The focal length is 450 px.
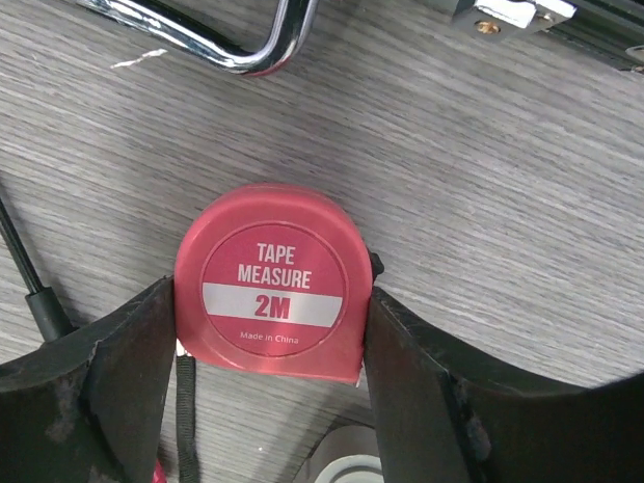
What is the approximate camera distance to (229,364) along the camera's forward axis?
0.131 m

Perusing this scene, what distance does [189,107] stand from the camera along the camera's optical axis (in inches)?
5.31

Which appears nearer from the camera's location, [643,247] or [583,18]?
[583,18]

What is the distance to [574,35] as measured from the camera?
116 millimetres

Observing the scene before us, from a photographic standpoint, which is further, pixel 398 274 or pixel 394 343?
pixel 398 274

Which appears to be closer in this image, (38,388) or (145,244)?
(38,388)

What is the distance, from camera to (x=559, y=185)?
15.1 centimetres

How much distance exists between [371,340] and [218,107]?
84 millimetres

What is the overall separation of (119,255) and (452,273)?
0.371 ft

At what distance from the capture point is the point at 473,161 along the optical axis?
0.147 meters

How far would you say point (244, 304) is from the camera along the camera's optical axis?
0.415 ft

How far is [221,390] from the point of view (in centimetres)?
16.4

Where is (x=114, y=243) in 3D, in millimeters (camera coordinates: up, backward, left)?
(-1, -145, 70)

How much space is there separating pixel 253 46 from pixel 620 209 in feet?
0.421

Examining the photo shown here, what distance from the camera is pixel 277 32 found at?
11.0 centimetres

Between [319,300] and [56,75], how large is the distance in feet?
0.342

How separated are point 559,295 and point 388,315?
0.079 meters

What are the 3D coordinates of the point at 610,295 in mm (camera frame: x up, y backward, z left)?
(-19, -164, -99)

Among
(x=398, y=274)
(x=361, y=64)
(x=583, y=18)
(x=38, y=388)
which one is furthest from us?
(x=398, y=274)

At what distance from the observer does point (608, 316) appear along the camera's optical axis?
0.547ft

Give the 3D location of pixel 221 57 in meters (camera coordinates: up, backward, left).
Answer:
(0.049, -0.118, 0.027)

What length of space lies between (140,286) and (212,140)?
56 mm

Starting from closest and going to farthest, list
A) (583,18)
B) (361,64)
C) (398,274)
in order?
(583,18) < (361,64) < (398,274)
